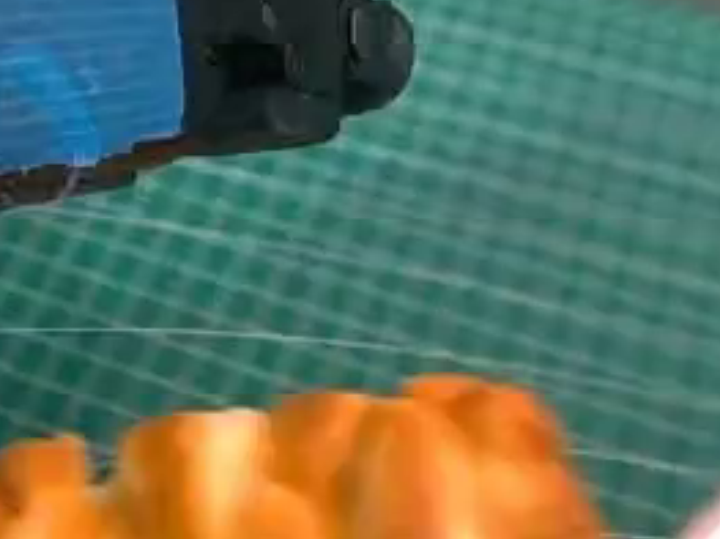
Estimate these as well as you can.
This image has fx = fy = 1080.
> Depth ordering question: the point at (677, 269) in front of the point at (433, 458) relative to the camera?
no
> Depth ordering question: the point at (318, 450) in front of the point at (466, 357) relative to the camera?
yes
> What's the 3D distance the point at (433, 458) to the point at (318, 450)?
Around 1.9 cm, point to point.
